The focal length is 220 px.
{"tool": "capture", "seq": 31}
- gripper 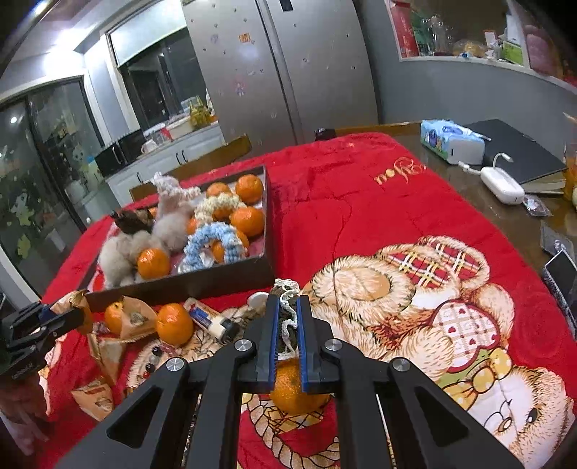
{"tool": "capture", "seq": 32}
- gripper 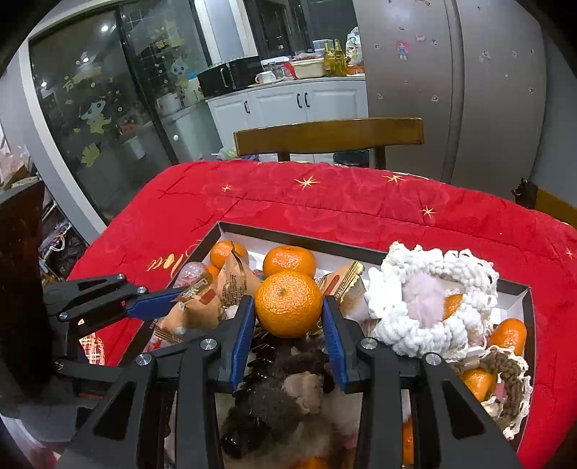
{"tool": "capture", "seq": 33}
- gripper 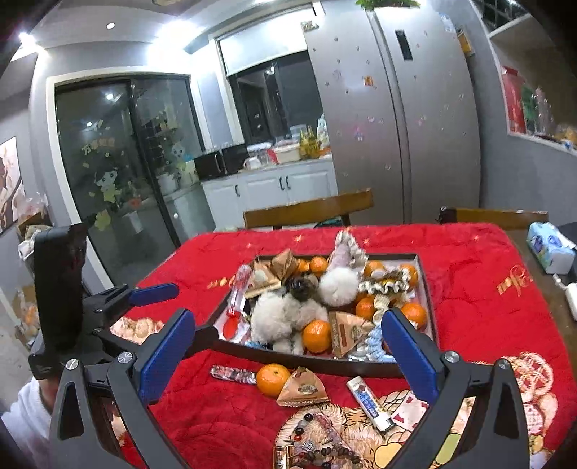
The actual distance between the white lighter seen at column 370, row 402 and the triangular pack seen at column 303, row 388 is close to 8 cm.
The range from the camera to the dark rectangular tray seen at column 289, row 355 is 23 cm.
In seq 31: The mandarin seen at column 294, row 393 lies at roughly 10 cm from the camera.
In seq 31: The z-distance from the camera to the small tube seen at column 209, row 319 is 17 cm.
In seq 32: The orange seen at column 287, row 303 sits 11 cm from the camera.
